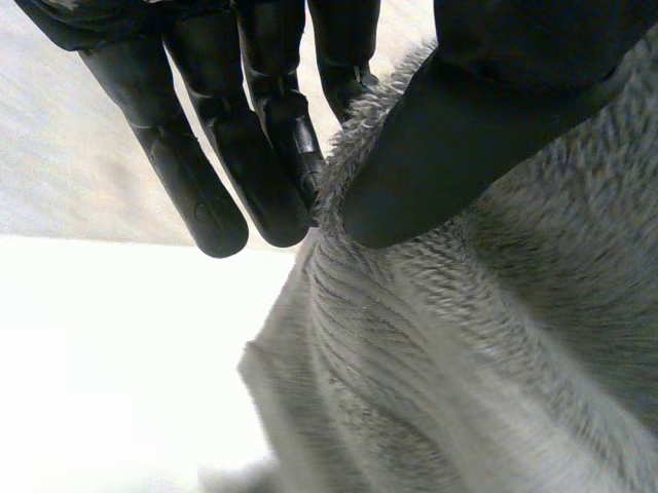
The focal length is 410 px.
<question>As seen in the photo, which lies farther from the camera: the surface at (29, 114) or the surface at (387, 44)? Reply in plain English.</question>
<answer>As for the surface at (29, 114) and the surface at (387, 44), the farther away is the surface at (387, 44).</answer>
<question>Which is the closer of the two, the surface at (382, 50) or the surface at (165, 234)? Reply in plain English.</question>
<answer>Of the surface at (165, 234) and the surface at (382, 50), the one nearer the lens is the surface at (165, 234).</answer>
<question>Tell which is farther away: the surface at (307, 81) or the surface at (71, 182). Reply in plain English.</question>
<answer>Comparing the surface at (71, 182) and the surface at (307, 81), the more distant object is the surface at (307, 81).</answer>
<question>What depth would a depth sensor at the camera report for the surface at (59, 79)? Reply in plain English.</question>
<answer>The surface at (59, 79) is at a depth of 0.503 m.</answer>
